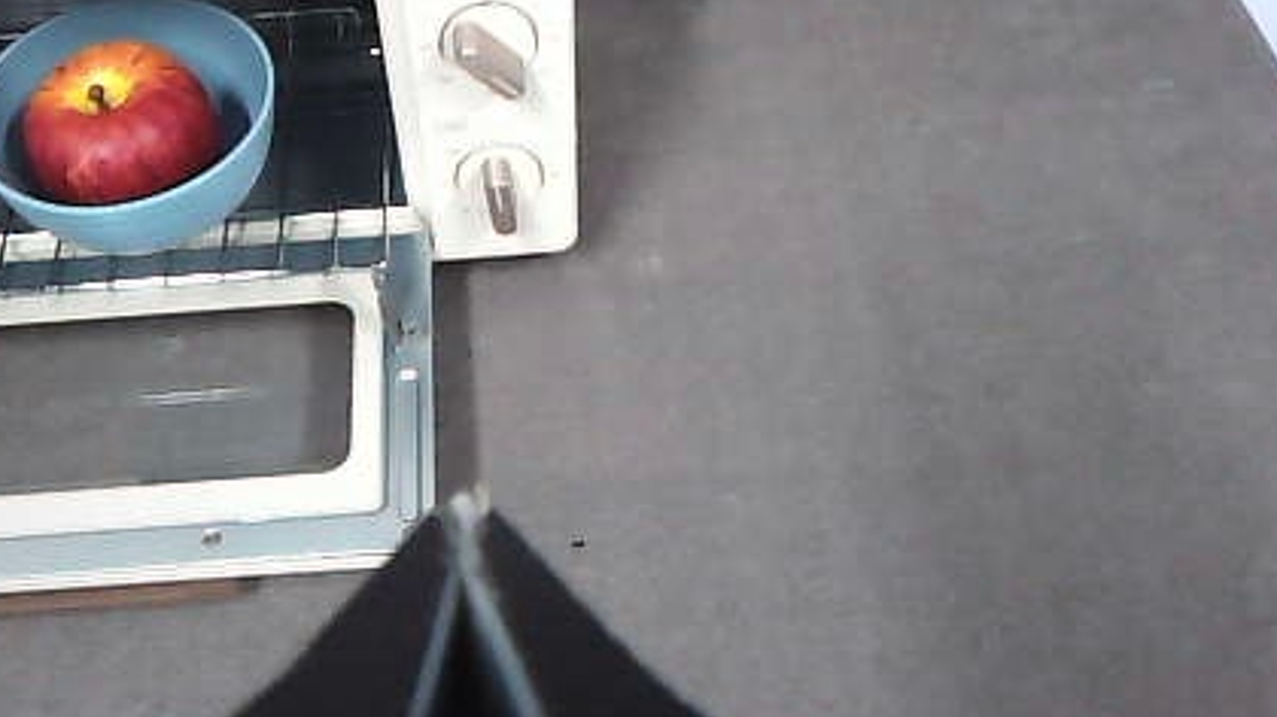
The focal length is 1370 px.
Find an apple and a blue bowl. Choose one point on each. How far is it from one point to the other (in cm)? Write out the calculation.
Apple: at (123, 126), depth ≈ 51.6 cm
Blue bowl: at (211, 41), depth ≈ 55.8 cm
Difference across the image ≈ 4.7 cm
Depth difference = 55.8 − 51.6 = 4.2 cm
Total distance = √(difference across the image² + depth difference²) = √(4.7² + 4.2²) = 6.3 cm
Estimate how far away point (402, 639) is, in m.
0.100
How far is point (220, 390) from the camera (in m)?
0.613
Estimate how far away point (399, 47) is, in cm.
52.2
